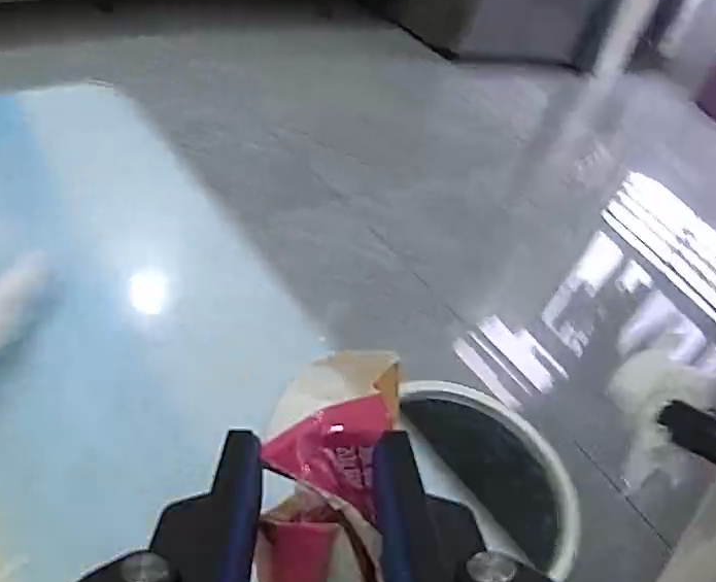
Looking at this photo, what's the depth of the spot at pixel (524, 362), in millimeters? Reply in plain English. -> The spot at pixel (524, 362) sits 1104 millimetres from the camera.
Where in the image can you see the table? -> (81, 332)
